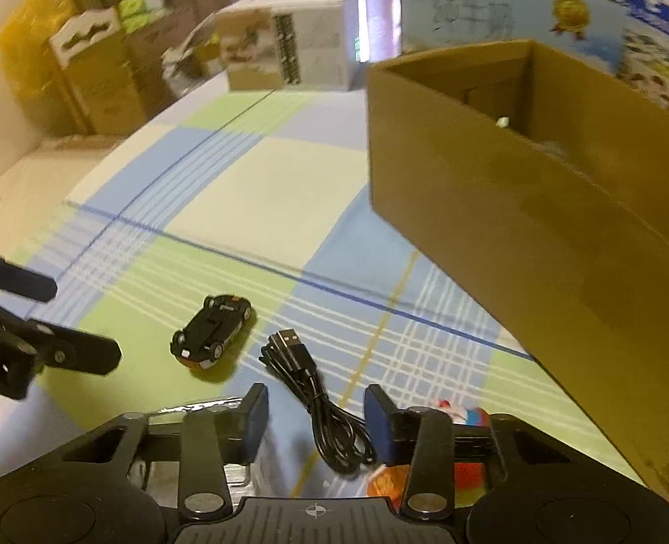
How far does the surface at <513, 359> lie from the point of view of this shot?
It's about 22.1 cm away.

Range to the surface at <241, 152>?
39.5 cm.

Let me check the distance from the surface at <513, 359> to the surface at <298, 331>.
14.2 cm or so.

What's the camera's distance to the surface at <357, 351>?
Estimated at 23.4 cm.

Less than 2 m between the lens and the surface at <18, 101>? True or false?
True

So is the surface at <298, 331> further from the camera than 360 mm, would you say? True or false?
False

